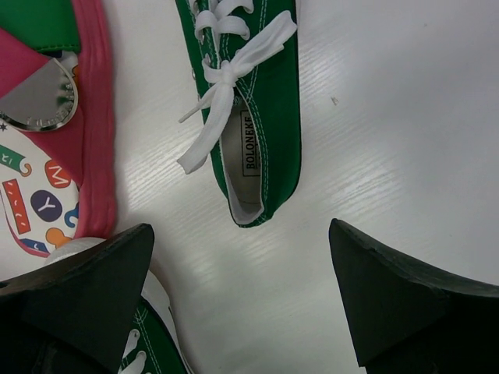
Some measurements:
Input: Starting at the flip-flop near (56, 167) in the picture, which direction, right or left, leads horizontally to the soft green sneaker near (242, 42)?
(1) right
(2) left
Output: (1)
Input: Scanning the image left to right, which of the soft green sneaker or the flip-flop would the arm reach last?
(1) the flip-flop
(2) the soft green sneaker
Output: (2)
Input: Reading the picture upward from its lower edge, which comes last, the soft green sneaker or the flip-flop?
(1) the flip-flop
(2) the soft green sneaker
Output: (2)
